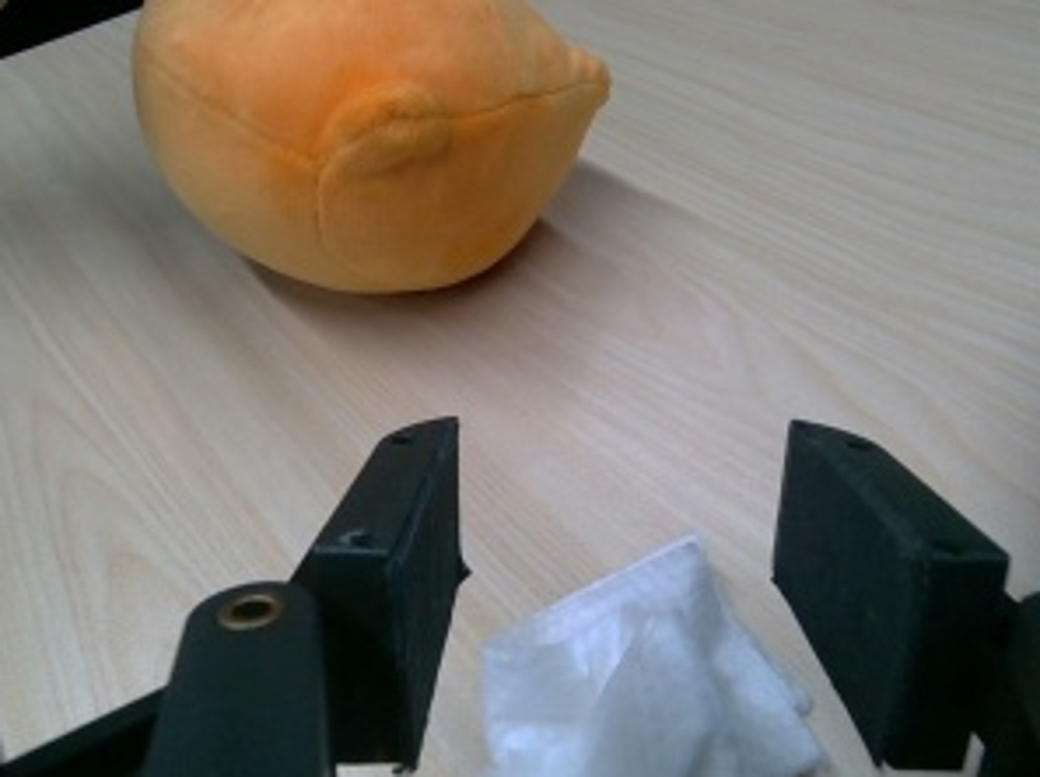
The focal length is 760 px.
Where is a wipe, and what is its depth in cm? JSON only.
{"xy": [646, 729], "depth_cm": 13.6}
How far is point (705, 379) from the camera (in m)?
0.23
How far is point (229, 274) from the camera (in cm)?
29.2
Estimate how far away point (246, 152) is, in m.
0.20
